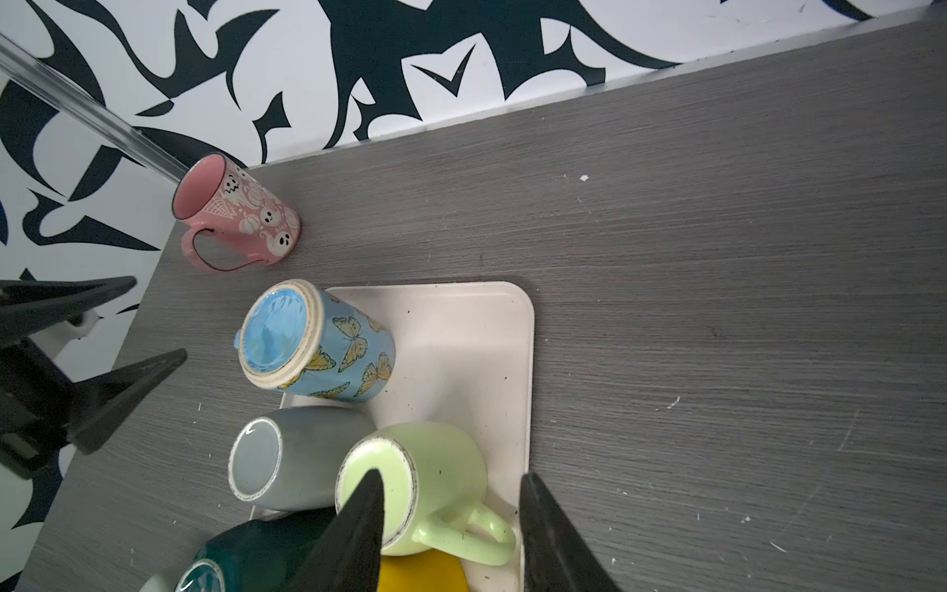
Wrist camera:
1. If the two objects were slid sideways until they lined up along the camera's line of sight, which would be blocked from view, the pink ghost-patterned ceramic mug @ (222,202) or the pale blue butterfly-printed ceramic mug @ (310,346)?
the pink ghost-patterned ceramic mug
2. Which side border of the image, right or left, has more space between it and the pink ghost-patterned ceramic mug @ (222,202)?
right
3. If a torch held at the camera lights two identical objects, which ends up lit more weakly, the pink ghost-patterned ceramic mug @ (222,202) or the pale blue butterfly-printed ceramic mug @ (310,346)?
the pink ghost-patterned ceramic mug
